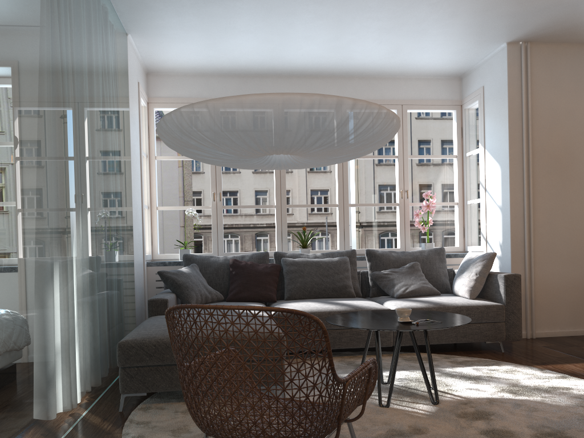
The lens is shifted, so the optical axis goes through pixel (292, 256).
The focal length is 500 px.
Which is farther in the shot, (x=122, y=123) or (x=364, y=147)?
(x=122, y=123)

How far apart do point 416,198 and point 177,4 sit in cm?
5205

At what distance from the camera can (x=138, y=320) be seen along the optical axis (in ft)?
14.7

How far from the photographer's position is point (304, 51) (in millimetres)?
4825

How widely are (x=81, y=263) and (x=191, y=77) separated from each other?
3156 mm

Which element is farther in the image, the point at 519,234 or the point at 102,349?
the point at 519,234

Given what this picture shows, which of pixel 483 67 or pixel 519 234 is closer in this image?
pixel 519 234

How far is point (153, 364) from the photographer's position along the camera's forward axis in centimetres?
288

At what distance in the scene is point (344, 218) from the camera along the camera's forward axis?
5.54 m

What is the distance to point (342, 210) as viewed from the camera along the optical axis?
18.2 feet

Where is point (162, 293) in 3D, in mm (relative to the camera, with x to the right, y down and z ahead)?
(-1073, 306, 4169)

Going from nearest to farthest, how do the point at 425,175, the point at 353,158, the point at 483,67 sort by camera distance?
the point at 353,158, the point at 483,67, the point at 425,175

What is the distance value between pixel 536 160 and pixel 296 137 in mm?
3178

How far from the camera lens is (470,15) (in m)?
4.16

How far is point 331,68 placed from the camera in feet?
17.4

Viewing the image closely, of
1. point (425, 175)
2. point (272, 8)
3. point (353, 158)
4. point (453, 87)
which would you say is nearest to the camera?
point (353, 158)

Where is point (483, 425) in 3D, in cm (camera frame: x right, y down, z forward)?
(95, 83, 248)

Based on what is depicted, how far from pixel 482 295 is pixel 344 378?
10.3 feet

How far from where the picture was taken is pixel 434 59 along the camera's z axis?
510 cm

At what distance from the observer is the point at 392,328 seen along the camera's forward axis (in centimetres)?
263

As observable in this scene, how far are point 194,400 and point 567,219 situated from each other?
431 centimetres

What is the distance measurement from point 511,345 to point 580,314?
0.96 metres

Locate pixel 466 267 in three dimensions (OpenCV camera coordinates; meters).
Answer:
(1.56, 0.10, 4.53)
